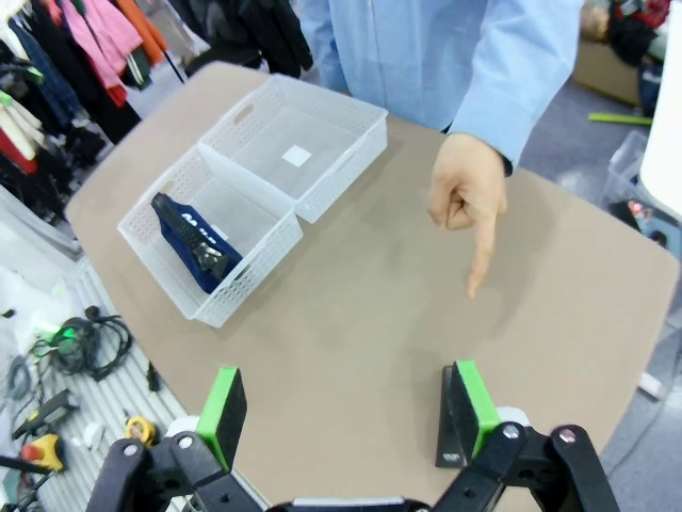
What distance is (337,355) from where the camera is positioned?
488mm

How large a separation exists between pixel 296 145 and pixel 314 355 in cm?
39.3

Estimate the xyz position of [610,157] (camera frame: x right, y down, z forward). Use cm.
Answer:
(132.0, -51.9, 153.0)

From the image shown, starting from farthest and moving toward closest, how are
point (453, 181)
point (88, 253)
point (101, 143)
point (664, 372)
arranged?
point (101, 143) > point (664, 372) > point (88, 253) > point (453, 181)

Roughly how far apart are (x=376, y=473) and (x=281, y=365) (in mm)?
188

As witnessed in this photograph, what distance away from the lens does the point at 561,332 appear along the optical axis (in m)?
0.424

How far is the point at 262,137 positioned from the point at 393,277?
1.353ft

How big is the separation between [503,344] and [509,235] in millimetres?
156

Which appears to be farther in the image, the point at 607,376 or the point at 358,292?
the point at 358,292

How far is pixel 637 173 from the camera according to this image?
4.523ft

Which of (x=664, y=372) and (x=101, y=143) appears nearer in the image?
(x=664, y=372)

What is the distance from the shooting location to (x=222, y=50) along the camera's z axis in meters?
2.091

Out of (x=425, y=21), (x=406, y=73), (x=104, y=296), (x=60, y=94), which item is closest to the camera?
(x=425, y=21)

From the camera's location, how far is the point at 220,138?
0.689 m

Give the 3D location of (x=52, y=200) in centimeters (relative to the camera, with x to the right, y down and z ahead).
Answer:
(-184.2, -40.2, 196.4)

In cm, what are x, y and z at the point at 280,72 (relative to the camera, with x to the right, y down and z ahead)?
(-37.6, -118.4, 218.8)

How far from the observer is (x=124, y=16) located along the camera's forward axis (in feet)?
4.736

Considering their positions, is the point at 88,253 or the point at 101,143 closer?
the point at 88,253

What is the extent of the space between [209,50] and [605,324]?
2.547 metres

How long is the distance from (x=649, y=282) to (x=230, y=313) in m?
0.603

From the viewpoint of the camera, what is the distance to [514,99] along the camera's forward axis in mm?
358

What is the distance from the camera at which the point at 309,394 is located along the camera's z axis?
0.473 metres

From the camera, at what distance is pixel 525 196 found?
523 mm
